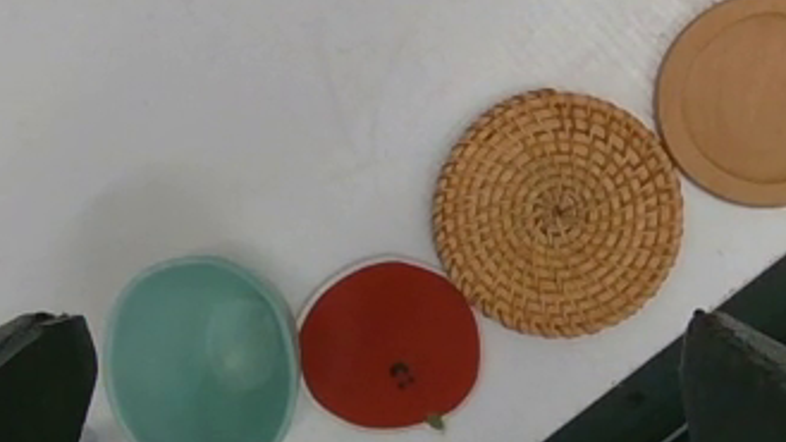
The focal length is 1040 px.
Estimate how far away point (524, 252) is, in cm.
45.5
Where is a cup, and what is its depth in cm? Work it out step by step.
Location: (201, 340)
Edges: (128, 435), (280, 300)
Size in the image = √((280 − 128)² + (435 − 300)²) = 203 px
Real size ≈ 9.0 cm
Distance = focal length × real size ÷ size in the image = 1040 × 9.0 ÷ 203 = 46.1 cm
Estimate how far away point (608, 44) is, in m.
0.45
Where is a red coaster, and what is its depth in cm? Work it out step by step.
Location: (393, 333)
Edges: (299, 345), (479, 345)
Size in the image = 479 − 299 = 180 px
Real size ≈ 8.3 cm
Distance = focal length × real size ÷ size in the image = 1040 × 8.3 ÷ 180 = 48.0 cm
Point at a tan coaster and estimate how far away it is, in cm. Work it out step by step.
Location: (562, 197)
Edges: (433, 213), (682, 213)
Size in the image = 682 − 433 = 249 px
Real size ≈ 10.7 cm
Distance = focal length × real size ÷ size in the image = 1040 × 10.7 ÷ 249 = 44.7 cm
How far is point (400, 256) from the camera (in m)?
0.47
